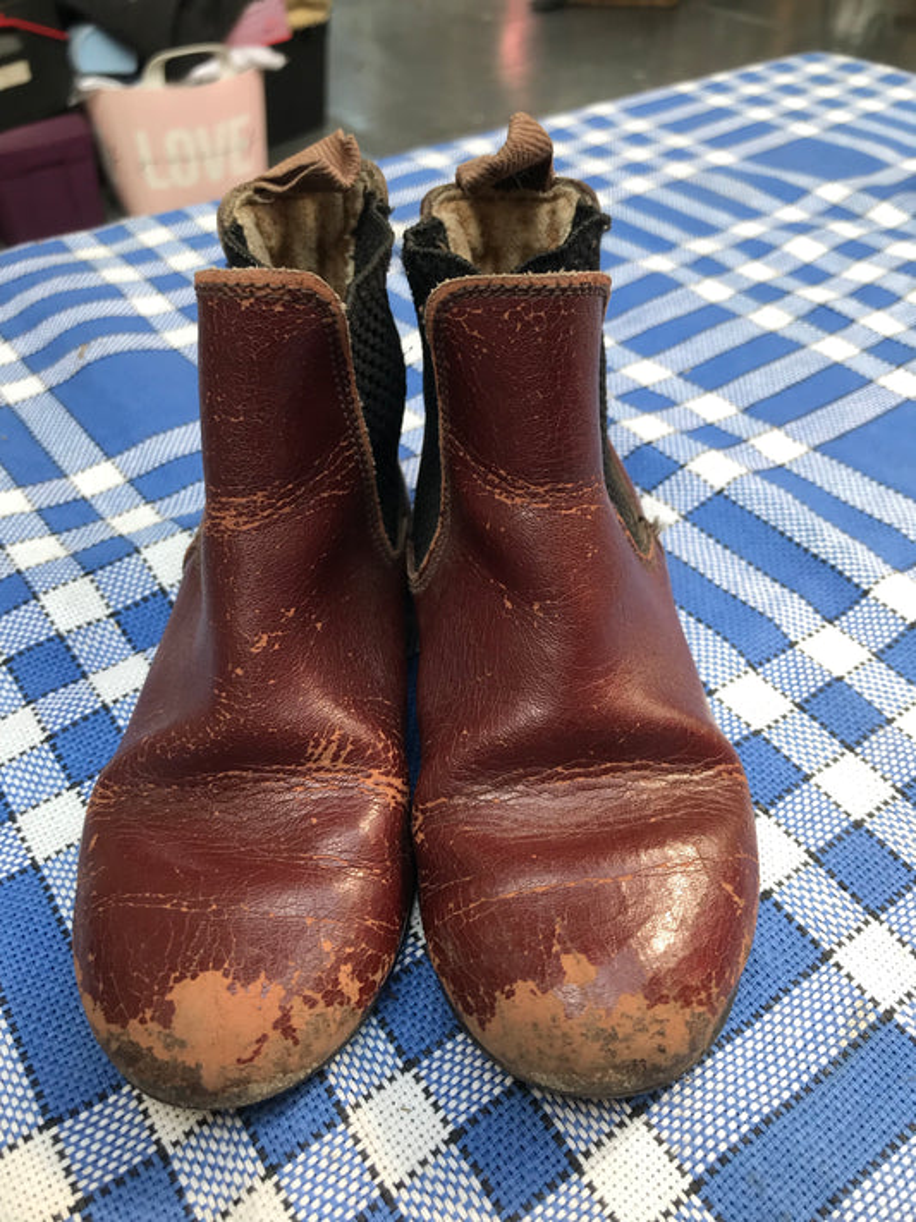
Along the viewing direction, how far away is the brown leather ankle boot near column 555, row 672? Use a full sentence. The estimated depth of the brown leather ankle boot near column 555, row 672 from the camera is 0.245 m.
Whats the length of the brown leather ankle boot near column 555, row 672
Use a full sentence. Lengthwise, the brown leather ankle boot near column 555, row 672 comes in at around 0.180 m.
